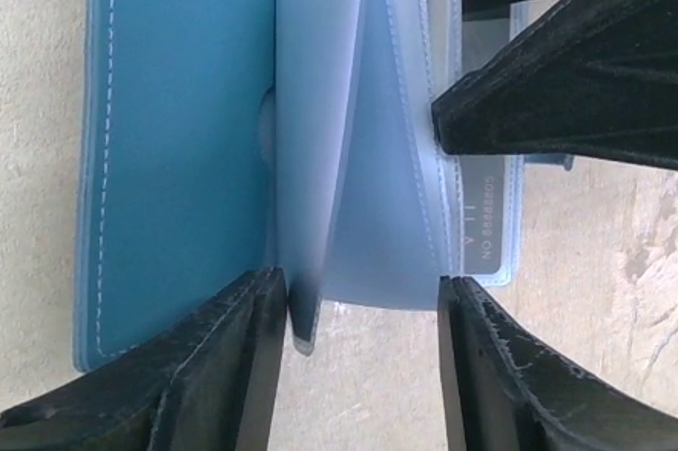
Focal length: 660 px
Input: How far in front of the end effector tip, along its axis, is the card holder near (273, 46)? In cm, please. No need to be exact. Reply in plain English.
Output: Counting only the direction the gripper points, the card holder near (273, 46) is ahead of the jaw tips by 5 centimetres.
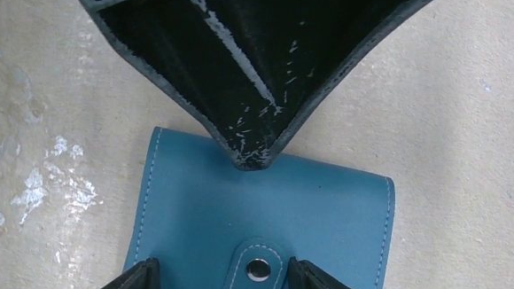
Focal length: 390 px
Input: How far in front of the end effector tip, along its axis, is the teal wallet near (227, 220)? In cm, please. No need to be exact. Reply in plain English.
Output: Counting only the direction the gripper points, the teal wallet near (227, 220) is ahead of the jaw tips by 2 centimetres.
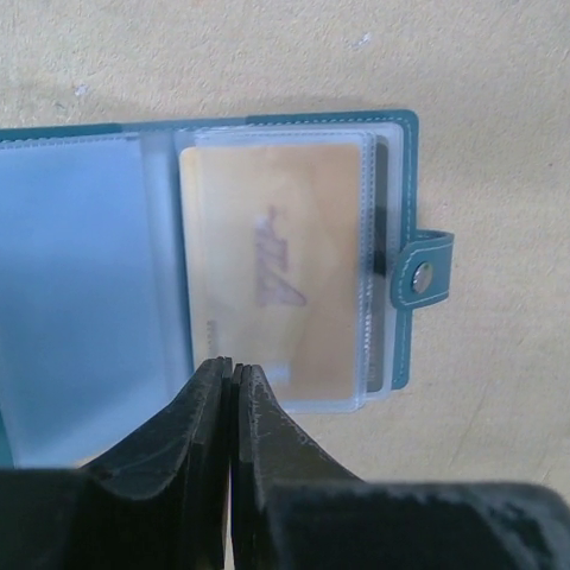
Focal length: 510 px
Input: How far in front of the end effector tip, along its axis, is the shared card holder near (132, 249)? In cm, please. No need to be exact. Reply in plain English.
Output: Counting only the direction the gripper points, the shared card holder near (132, 249) is ahead of the jaw tips by 3 centimetres.
